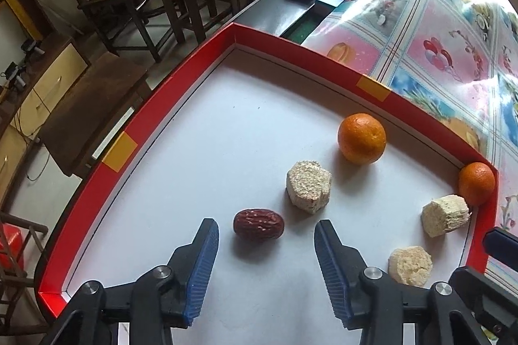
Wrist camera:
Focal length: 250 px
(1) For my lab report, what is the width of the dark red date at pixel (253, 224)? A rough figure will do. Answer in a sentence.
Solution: The real width of the dark red date at pixel (253, 224) is roughly 2 centimetres.
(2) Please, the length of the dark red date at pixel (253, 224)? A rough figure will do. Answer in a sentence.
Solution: The real-world length of the dark red date at pixel (253, 224) comes to approximately 3 centimetres.
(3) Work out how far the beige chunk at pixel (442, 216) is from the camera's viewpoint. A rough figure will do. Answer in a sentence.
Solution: The distance from the camera to the beige chunk at pixel (442, 216) comes out to 13 centimetres.
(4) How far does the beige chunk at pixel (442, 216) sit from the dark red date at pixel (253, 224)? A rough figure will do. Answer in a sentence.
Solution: Measured in 3D, the distance from the dark red date at pixel (253, 224) to the beige chunk at pixel (442, 216) is 12 centimetres.
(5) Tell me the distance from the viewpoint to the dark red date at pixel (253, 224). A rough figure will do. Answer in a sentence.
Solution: The dark red date at pixel (253, 224) sits 13 centimetres from the camera.
